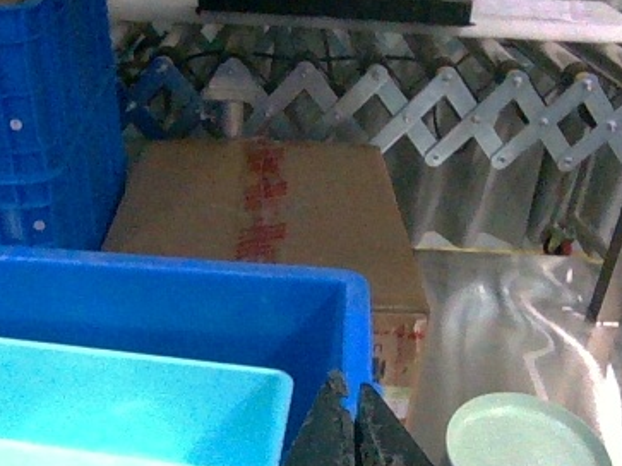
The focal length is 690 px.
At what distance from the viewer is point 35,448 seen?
1.706 ft

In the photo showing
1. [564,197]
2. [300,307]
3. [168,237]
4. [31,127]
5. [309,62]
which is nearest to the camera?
[300,307]

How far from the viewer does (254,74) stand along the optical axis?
1082 millimetres

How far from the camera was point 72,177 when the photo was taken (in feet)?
2.334

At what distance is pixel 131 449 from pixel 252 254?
33.3 cm

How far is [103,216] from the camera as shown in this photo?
83.9 cm

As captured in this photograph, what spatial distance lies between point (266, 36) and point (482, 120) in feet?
1.237

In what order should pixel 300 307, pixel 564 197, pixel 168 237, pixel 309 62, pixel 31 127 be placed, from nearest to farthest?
pixel 300 307
pixel 31 127
pixel 168 237
pixel 309 62
pixel 564 197

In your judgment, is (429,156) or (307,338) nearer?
(307,338)

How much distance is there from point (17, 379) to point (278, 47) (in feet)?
2.547

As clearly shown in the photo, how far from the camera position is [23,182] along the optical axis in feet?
2.095

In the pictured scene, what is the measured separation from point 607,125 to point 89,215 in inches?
31.58

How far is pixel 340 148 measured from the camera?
106.0 cm

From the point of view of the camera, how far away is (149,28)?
1207 mm

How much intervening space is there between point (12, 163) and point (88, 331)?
0.227 m

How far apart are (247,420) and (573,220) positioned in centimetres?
147.9

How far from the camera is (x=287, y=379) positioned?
0.465 meters

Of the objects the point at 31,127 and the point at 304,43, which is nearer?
the point at 31,127

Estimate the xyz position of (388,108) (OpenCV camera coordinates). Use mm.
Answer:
(122, -197, 1103)

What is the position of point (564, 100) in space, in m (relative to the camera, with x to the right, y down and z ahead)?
(0.397, -0.208, 1.095)

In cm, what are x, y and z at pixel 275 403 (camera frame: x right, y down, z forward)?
(-2.5, 11.8, 47.1)

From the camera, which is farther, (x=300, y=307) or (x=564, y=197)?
(x=564, y=197)

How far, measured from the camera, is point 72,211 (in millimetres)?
715
